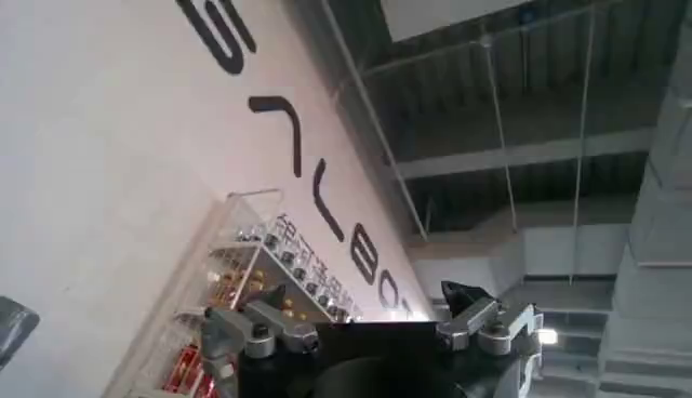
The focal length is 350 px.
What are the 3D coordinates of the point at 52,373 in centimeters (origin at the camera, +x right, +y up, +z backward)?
(-28.5, -17.6, -34.9)

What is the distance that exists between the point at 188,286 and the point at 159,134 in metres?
0.213

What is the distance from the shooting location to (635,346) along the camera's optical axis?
5.705ft

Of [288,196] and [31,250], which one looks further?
[288,196]

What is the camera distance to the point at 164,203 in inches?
18.77

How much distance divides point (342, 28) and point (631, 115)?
1.014 metres

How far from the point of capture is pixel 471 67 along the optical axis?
54.37 inches

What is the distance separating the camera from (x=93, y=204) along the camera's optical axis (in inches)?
15.51

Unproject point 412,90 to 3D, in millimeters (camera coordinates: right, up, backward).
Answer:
(334, 469, -1519)

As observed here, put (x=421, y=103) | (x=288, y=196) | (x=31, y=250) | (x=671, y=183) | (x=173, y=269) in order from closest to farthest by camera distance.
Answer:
1. (x=31, y=250)
2. (x=173, y=269)
3. (x=288, y=196)
4. (x=671, y=183)
5. (x=421, y=103)

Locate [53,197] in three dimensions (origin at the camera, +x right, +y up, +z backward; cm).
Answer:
(-29.2, 0.1, -35.9)

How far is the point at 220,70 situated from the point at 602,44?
1427 mm

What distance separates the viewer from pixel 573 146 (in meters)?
1.186

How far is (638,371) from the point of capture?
1896mm

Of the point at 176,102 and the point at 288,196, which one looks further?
the point at 288,196

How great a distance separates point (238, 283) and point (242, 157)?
0.251 meters

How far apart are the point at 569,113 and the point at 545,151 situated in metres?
0.199

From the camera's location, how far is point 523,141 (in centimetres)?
124.4

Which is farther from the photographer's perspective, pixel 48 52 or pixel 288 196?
pixel 288 196

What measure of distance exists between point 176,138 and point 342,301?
0.607 m

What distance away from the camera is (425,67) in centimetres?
143.1

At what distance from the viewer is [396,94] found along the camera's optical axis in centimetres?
155.0

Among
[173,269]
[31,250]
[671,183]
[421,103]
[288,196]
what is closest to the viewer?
[31,250]
